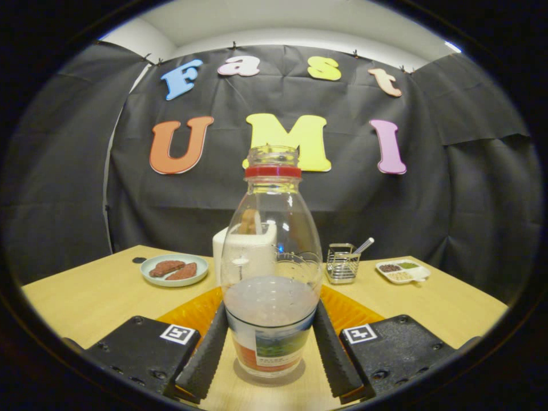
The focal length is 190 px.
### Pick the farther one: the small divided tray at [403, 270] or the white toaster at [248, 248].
the small divided tray

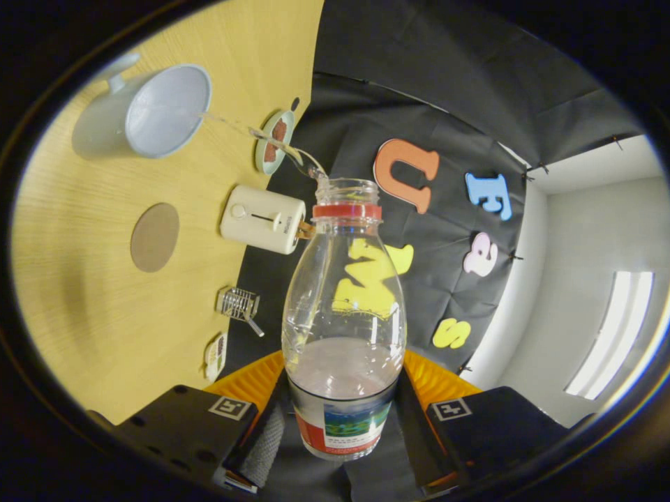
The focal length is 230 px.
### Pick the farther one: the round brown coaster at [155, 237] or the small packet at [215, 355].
the small packet

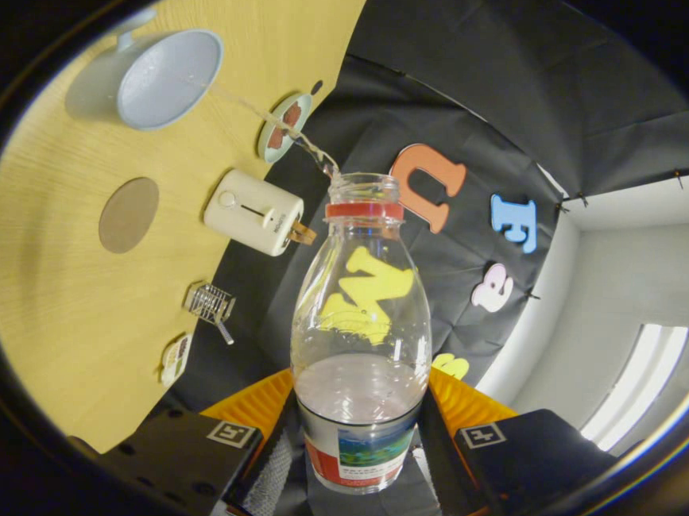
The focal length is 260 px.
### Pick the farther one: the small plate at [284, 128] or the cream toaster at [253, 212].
the small plate

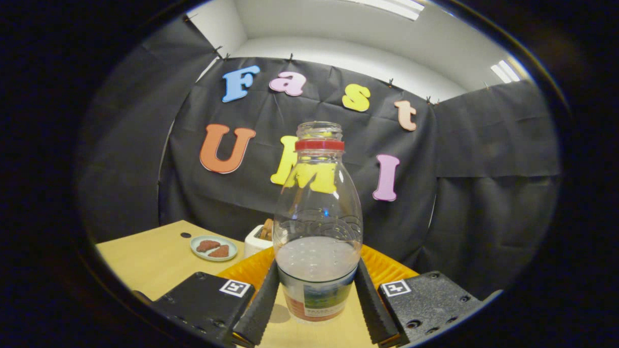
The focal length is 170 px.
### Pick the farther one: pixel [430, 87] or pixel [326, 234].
pixel [430, 87]

